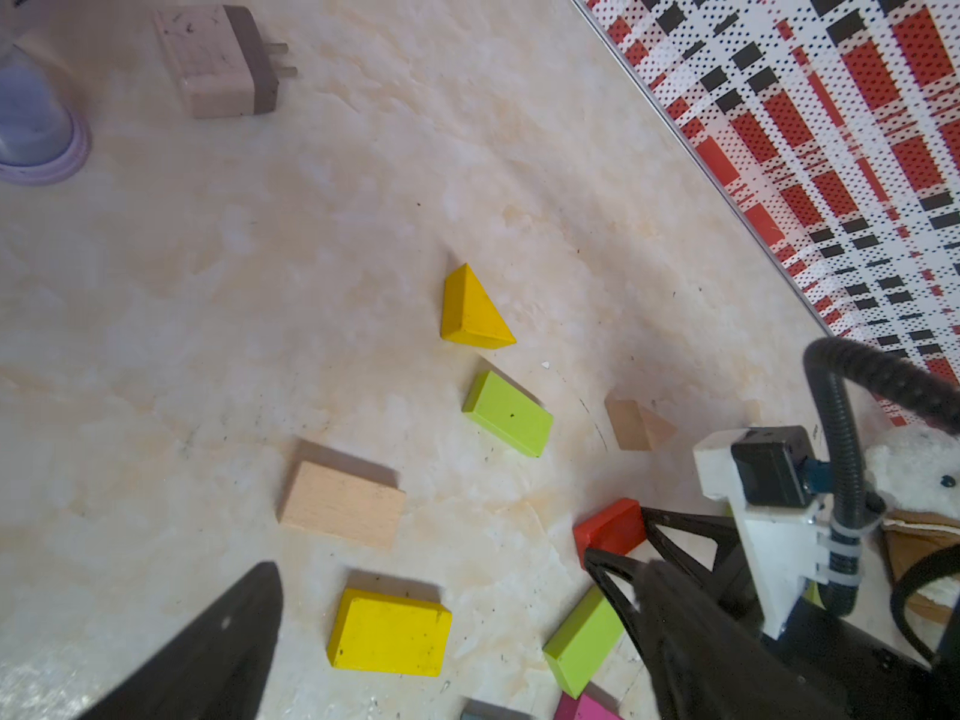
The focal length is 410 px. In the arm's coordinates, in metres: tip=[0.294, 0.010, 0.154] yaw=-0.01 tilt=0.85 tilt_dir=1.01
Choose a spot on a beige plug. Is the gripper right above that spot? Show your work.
Beige plug: at (219, 59)
Where the gripper would land: (329, 516)
Error right in the picture ≈ -0.070 m
Error up in the picture ≈ 0.203 m
Picture right, in the arm's axes = (cos(yaw), sin(yaw)) = (cos(-0.01), sin(-0.01)) = (1.000, -0.010)
Picture up, in the arm's axes = (-sin(yaw), cos(yaw)) = (0.010, 1.000)
Move = error right × picture right + error up × picture up = -0.070 × (1.000, -0.010) + 0.203 × (0.010, 1.000) = (-0.068, 0.204) m
Target = tip + move = (0.294, 0.010) + (-0.068, 0.204) = (0.226, 0.214) m
Length of the move = √((-0.068)² + 0.204²) = 0.215 m
Lined up (within 0.02 m)? 0.215 ≥ 0.02, so no
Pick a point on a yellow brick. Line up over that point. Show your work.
Yellow brick: at (388, 633)
Where the gripper would land: (329, 516)
Error right in the picture ≈ 0.034 m
Error up in the picture ≈ -0.056 m
Picture right, in the arm's axes = (cos(yaw), sin(yaw)) = (cos(-0.01), sin(-0.01)) = (1.000, -0.010)
Picture up, in the arm's axes = (-sin(yaw), cos(yaw)) = (0.010, 1.000)
Move = error right × picture right + error up × picture up = 0.034 × (1.000, -0.010) + (-0.056) × (0.010, 1.000) = (0.033, -0.056) m
Target = tip + move = (0.294, 0.010) + (0.033, -0.056) = (0.327, -0.046) m
Length of the move = √(0.033² + (-0.056)²) = 0.065 m
Lined up before the move (within 0.02 m)? 0.065 ≥ 0.02, so no
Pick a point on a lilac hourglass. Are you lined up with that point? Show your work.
Lilac hourglass: at (1, 113)
Where the gripper would land: (329, 516)
Error right in the picture ≈ -0.133 m
Error up in the picture ≈ 0.144 m
Picture right, in the arm's axes = (cos(yaw), sin(yaw)) = (cos(-0.01), sin(-0.01)) = (1.000, -0.010)
Picture up, in the arm's axes = (-sin(yaw), cos(yaw)) = (0.010, 1.000)
Move = error right × picture right + error up × picture up = -0.133 × (1.000, -0.010) + 0.144 × (0.010, 1.000) = (-0.132, 0.145) m
Target = tip + move = (0.294, 0.010) + (-0.132, 0.145) = (0.162, 0.155) m
Length of the move = √((-0.132)² + 0.145²) = 0.196 m
Lined up (within 0.02 m)? 0.196 ≥ 0.02, so no
